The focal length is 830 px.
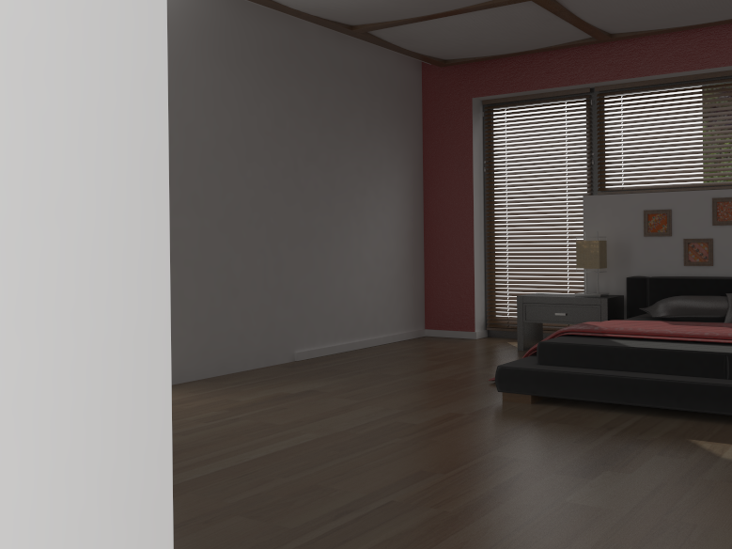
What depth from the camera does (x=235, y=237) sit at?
5478 mm

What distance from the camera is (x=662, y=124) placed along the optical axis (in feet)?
21.5

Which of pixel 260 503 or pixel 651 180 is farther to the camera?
pixel 651 180

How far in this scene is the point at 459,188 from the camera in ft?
24.1

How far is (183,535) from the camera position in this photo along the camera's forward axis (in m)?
2.42

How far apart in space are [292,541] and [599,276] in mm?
4760

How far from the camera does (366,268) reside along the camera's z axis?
678cm

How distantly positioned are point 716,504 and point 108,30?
2664 mm

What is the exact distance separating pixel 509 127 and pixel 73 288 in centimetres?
708

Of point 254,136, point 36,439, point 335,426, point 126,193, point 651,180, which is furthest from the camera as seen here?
point 651,180

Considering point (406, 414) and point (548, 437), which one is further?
point (406, 414)

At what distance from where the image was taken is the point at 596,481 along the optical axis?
2.96 meters

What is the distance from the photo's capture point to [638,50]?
6469 millimetres

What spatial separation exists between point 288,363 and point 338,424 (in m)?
2.06

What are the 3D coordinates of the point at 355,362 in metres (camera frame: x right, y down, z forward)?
(-0.07, 0.62, 5.94)

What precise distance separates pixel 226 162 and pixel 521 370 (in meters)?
2.35

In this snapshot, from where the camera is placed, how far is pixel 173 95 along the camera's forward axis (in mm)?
4996

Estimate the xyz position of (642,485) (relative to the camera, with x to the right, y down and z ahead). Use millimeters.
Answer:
(941, 718, 2911)

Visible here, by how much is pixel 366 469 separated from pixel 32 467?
2700 mm

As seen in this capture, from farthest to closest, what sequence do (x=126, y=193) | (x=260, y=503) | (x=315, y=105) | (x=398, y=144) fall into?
(x=398, y=144) → (x=315, y=105) → (x=260, y=503) → (x=126, y=193)

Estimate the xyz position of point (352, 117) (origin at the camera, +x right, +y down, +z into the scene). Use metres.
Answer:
(-0.11, -1.25, 6.61)

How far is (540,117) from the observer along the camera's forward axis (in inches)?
280

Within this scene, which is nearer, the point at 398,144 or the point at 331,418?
the point at 331,418
